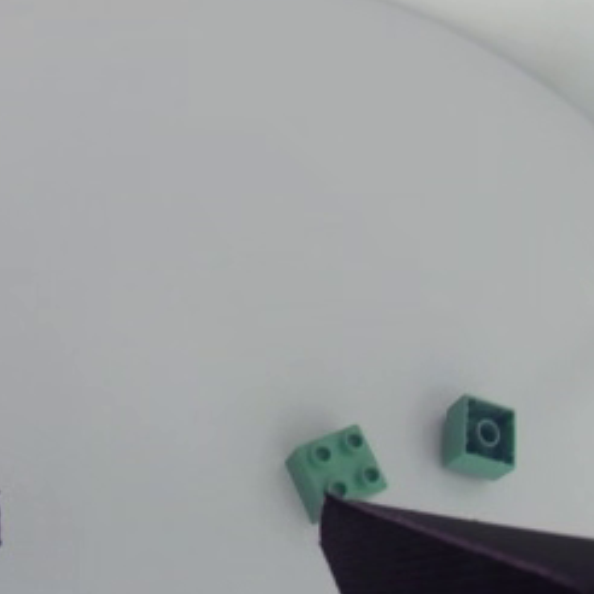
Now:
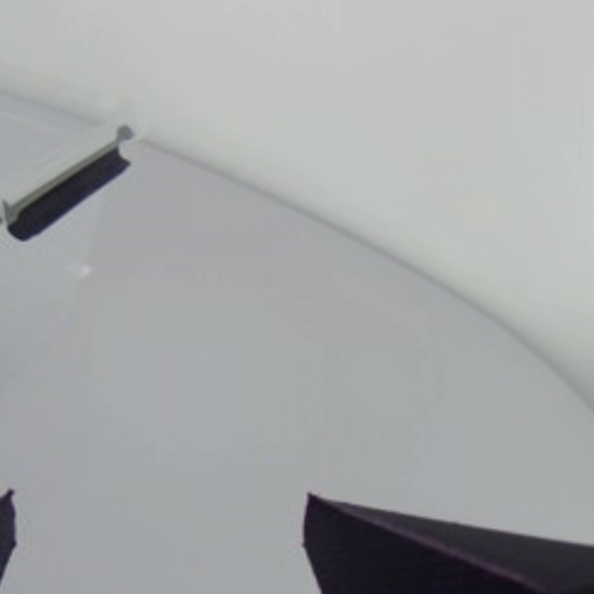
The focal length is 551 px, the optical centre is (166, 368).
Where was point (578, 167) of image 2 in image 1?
out of view
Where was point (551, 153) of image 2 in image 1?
out of view
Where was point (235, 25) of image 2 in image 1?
out of view
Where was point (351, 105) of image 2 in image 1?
out of view
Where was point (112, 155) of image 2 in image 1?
out of view
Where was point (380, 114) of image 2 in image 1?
out of view
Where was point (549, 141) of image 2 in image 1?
out of view
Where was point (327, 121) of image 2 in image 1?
out of view
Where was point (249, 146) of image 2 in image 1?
out of view
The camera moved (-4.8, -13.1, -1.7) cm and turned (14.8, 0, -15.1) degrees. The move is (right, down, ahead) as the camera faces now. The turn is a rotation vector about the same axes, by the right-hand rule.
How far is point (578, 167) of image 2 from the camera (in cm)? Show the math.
Match in image 1: out of view, so can't triangulate
Depth by eye ≈ 43.2 cm
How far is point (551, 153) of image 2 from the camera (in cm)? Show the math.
Match in image 1: out of view, so can't triangulate
Depth by eye ≈ 44.0 cm
